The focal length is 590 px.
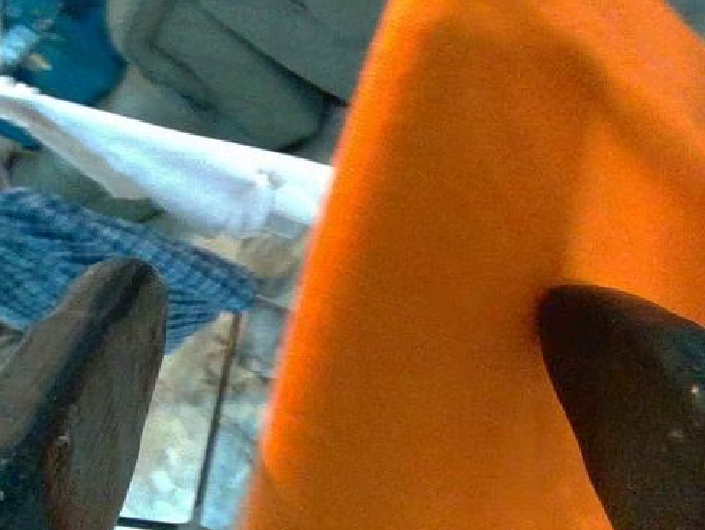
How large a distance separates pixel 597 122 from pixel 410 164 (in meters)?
0.042

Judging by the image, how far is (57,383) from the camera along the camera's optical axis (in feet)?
0.203

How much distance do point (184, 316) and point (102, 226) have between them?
0.169 m

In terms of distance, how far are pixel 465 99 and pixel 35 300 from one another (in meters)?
0.705

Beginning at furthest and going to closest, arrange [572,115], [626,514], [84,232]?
[84,232] > [572,115] > [626,514]

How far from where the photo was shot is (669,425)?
0.069 m

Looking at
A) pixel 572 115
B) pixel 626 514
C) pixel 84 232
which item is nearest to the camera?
pixel 626 514

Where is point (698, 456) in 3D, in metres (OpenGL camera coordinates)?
(0.037, -0.021, -0.065)

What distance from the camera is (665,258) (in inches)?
4.59

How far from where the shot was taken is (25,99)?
0.596m

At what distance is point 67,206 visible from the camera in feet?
1.972

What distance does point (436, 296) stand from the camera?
92 millimetres

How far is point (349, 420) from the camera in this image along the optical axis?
0.083 m

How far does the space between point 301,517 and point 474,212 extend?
5.3 centimetres

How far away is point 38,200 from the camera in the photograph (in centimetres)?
58.3

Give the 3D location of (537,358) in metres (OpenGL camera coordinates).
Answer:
(0.031, -0.016, -0.101)

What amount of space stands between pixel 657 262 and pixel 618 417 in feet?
0.157

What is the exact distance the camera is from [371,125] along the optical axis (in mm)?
85

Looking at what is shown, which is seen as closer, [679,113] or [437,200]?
[437,200]

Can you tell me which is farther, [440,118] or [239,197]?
[239,197]

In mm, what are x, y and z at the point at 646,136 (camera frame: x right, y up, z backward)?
(54, 24, -111)

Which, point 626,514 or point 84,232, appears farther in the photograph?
point 84,232
